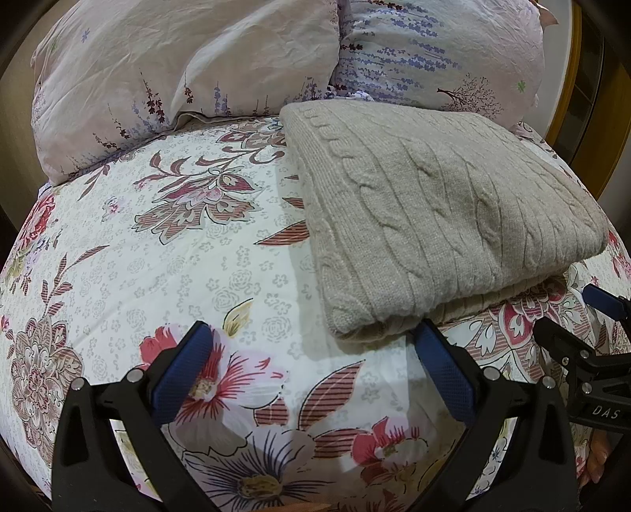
[request] What is the distance between the camera and the spot at pixel (254, 407) in centimeters? Tell me briefly.
[reply] Roughly 8.5 cm from the viewpoint.
[request] Estimate the distance from the camera to the spot at pixel (187, 89). (Unit: centimeters) Tell me briefly.
[reply] The camera is 20.0 cm from the spot at pixel (187, 89).
[request] Need the farther of the spot at pixel (429, 318) and the spot at pixel (393, 76) from the camera. Tell me briefly.
[reply] The spot at pixel (393, 76) is deeper.
[request] How far away from the viewer does the spot at pixel (351, 272) sit in centimeters? Tell me briefly.
[reply] About 8.4 cm from the camera.
[request] Could you estimate how far the spot at pixel (432, 390) is from the camera in centimeters? Tell me briefly.
[reply] It's about 8.7 cm away.
[request] Give me the depth of the spot at pixel (450, 258). (Unit: centimeters) Tell me briefly.
[reply] Looks like 8.6 cm.
